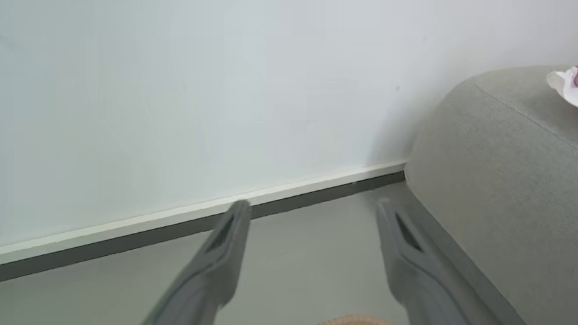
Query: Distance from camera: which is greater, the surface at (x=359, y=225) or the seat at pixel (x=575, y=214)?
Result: surface at (x=359, y=225)
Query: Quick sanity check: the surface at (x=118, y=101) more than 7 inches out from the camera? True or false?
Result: True.
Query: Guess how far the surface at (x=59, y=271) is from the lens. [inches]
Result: 19.2
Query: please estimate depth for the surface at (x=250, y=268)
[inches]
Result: 20.7
